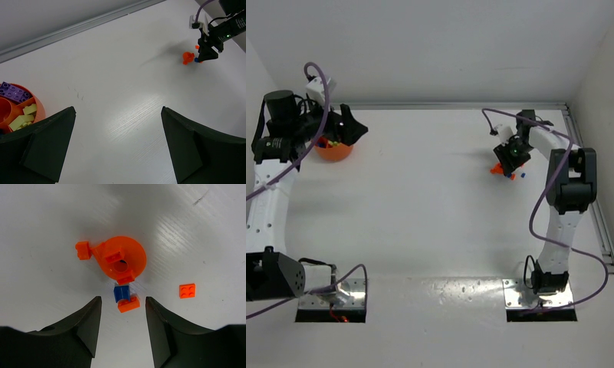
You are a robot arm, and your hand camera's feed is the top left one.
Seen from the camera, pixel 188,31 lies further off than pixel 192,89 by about 110 mm.
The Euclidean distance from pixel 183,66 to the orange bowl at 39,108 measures 520 mm.
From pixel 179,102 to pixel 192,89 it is 82 mm.
